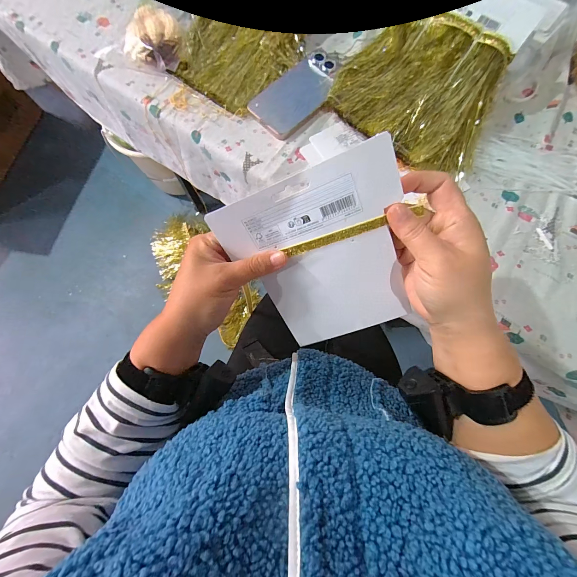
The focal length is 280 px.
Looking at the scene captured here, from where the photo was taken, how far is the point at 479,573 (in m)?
0.15

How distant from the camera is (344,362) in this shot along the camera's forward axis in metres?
0.34

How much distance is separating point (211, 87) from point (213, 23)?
11.3 cm

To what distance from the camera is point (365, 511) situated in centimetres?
16.8

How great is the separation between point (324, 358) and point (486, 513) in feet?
0.61

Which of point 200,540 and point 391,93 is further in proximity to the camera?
point 391,93

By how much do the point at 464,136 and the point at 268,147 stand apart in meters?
0.26

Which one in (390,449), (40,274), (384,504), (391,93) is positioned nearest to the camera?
(384,504)

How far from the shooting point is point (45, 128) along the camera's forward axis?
1277 millimetres

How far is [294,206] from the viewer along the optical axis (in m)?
0.23

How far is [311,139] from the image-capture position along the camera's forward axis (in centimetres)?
39.4

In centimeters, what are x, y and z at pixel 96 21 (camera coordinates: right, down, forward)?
(-30.5, -42.4, 44.3)

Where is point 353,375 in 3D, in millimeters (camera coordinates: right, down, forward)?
(76, 102, 327)

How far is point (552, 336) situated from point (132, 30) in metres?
0.69

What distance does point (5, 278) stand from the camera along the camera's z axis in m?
1.14

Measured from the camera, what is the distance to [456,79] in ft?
1.17

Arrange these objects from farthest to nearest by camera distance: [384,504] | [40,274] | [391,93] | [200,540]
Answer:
[40,274] > [391,93] > [384,504] > [200,540]

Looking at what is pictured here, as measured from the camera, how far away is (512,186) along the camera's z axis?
381 mm

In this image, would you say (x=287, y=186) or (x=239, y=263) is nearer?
(x=287, y=186)

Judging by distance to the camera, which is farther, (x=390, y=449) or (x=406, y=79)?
(x=406, y=79)

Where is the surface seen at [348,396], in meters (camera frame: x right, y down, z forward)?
(0.065, 0.117, 0.302)

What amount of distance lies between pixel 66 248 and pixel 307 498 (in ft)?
4.57

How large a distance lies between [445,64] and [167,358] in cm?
48.8
